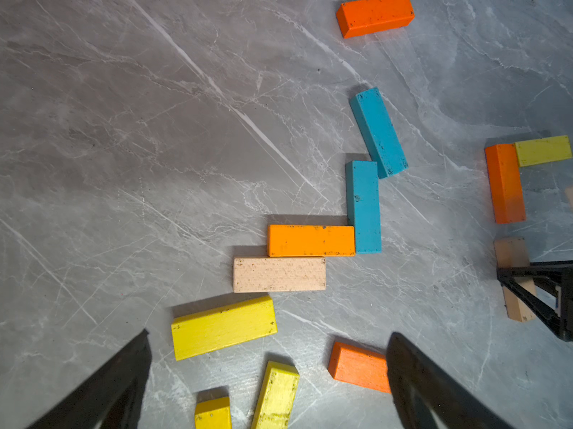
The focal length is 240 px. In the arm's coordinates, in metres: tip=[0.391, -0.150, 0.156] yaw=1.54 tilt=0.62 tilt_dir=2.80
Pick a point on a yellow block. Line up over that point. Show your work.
Yellow block: pixel (543, 150)
Going straight down, the gripper lands at: (242, 288)
Error right in the picture ≈ 0.373 m
Error up in the picture ≈ 0.142 m
Picture right, in the arm's axes = (cos(yaw), sin(yaw)) = (cos(1.54), sin(1.54)) = (0.031, 1.000)
Picture up, in the arm's axes = (-sin(yaw), cos(yaw)) = (-1.000, 0.031)
Move = error right · picture right + error up · picture up = 0.373 · (0.031, 1.000) + 0.142 · (-1.000, 0.031) = (-0.130, 0.377) m
Target = tip + move = (0.391, -0.150) + (-0.130, 0.377) = (0.261, 0.227) m
Distance to move = √((-0.130)² + 0.377²) = 0.399 m
Lined up already (within 0.02 m)? 0.399 ≥ 0.02, so no
